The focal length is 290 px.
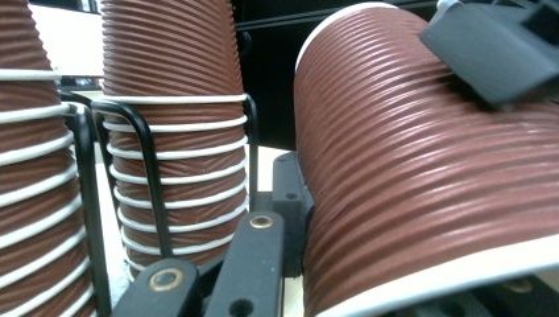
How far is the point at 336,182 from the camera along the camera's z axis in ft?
0.255

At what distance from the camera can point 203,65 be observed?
0.155 metres

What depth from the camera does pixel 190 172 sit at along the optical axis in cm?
15.9

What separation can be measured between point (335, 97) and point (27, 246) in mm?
127

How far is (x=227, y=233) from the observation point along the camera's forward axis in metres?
0.181

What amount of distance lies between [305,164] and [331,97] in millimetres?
24

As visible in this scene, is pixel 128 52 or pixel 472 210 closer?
pixel 472 210

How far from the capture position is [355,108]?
84mm

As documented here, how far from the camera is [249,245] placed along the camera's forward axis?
0.065 m

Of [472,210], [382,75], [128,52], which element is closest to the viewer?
[472,210]

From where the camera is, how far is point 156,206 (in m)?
0.151

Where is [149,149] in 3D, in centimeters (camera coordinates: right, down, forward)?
(-6.5, -0.4, 14.2)

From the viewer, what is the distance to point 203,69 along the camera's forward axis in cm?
15.5

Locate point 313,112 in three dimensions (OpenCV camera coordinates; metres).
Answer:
(0.012, -0.017, 0.103)

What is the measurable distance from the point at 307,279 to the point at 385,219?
0.030m

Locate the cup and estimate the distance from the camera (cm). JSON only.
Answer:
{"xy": [427, 184], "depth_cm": 5.9}

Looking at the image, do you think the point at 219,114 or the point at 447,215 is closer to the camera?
the point at 447,215

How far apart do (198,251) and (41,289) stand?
74mm
